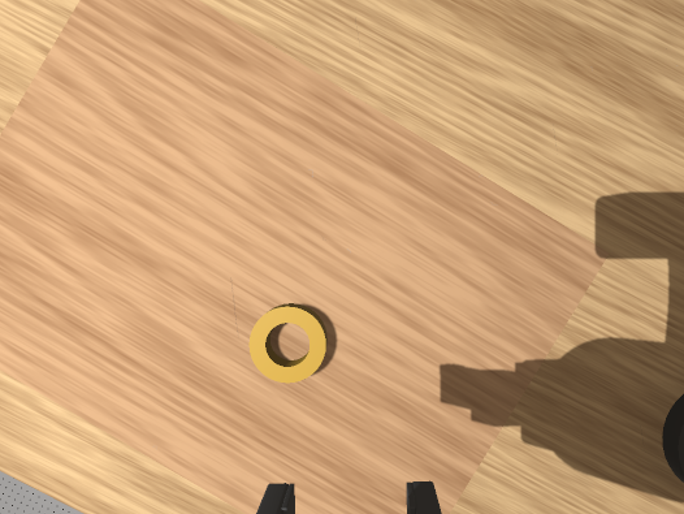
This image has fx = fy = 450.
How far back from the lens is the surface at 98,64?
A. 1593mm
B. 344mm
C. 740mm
B

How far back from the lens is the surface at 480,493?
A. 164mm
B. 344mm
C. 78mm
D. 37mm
B

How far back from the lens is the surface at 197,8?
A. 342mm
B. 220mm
A

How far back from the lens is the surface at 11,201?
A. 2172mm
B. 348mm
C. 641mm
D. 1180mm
B

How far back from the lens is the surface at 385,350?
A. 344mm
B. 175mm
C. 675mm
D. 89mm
A

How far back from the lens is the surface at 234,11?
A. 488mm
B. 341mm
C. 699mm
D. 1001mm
B

